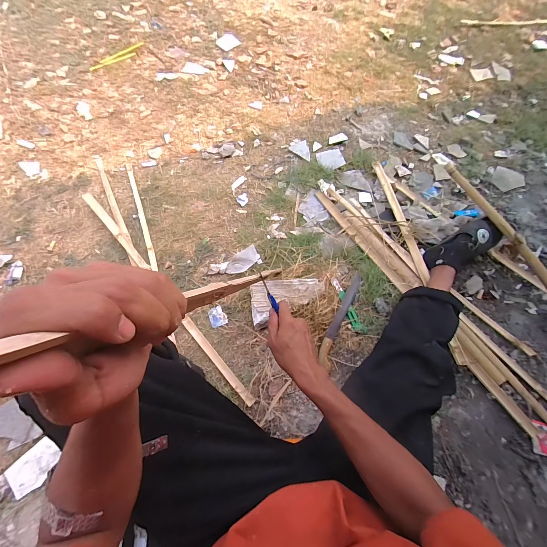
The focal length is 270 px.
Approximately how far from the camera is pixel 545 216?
1009mm

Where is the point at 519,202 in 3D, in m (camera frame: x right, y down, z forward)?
(0.956, -0.277, 1.059)

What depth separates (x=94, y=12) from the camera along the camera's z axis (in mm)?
1552

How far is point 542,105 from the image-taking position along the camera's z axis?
157.0cm

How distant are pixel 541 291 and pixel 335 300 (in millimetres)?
634

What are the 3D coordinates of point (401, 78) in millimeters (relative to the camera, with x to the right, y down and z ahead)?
(688, -1048, 1467)

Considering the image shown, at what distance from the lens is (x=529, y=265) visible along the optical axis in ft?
2.82

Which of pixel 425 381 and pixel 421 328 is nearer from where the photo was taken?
pixel 425 381

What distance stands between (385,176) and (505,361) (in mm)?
746

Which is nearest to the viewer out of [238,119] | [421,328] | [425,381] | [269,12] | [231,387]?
[425,381]

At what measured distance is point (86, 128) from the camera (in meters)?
1.22

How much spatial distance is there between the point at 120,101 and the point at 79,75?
1.009 feet

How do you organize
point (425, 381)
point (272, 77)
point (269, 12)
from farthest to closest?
point (269, 12) > point (272, 77) > point (425, 381)

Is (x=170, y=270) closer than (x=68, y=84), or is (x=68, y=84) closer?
(x=170, y=270)

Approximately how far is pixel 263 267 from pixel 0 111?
4.551 ft

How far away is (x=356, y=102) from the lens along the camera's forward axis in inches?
52.89

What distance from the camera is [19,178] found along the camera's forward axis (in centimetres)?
108.8

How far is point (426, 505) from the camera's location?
1.070 feet

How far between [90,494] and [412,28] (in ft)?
8.22

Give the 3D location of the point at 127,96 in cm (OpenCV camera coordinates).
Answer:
(-70.1, -84.9, 130.9)

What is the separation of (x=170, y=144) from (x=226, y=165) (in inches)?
11.24

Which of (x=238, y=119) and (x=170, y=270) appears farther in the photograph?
(x=238, y=119)

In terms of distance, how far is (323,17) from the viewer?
1.73m
